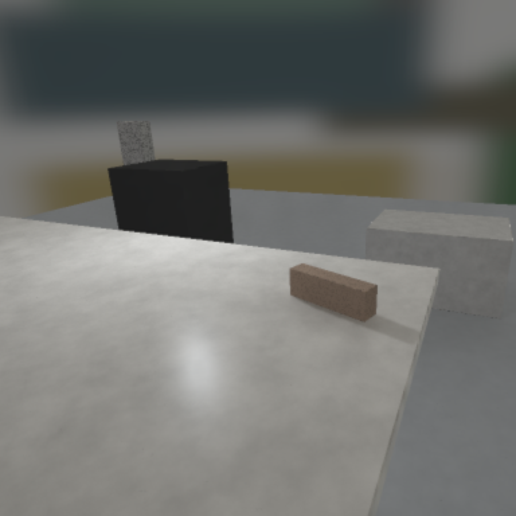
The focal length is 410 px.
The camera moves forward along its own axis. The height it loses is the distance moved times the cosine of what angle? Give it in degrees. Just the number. 70
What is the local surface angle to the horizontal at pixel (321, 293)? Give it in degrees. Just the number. 90
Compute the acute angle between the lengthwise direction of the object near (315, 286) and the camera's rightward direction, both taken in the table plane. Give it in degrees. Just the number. 47
